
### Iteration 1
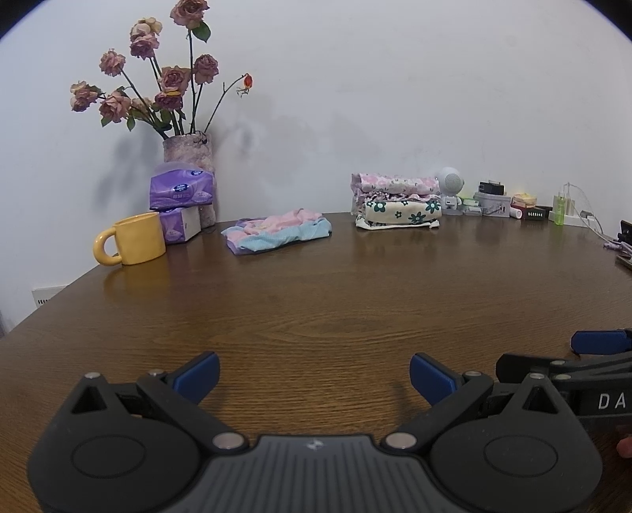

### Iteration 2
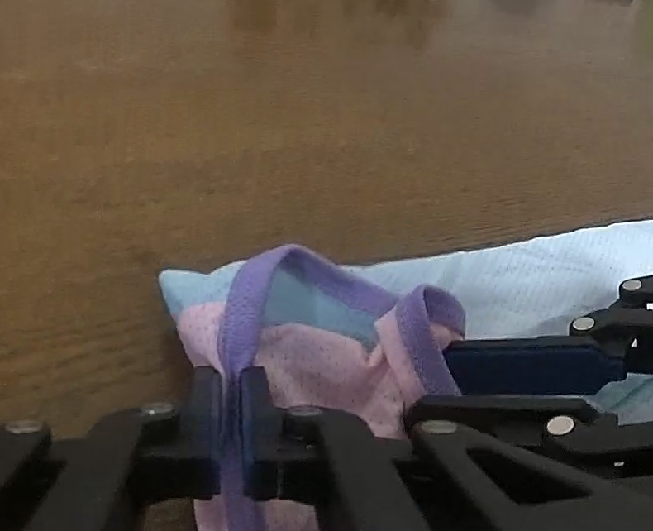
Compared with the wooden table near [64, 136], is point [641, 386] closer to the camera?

yes

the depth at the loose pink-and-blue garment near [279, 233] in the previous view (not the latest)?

482 mm from the camera.

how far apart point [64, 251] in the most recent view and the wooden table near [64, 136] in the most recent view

Roughly 78 mm.

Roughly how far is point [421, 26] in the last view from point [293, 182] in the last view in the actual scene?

The distance is about 233 mm.

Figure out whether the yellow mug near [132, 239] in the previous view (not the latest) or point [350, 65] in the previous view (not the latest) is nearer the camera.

Should be the yellow mug near [132, 239] in the previous view (not the latest).

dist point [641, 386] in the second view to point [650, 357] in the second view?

Best guess: 58 mm.

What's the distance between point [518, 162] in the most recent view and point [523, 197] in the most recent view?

Approximately 31 mm.

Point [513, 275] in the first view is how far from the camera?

I'd say 323 mm.

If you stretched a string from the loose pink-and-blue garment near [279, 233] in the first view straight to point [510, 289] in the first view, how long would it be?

Looks like 358 mm.

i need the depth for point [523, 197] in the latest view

307 mm.

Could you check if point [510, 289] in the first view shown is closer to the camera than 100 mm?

no

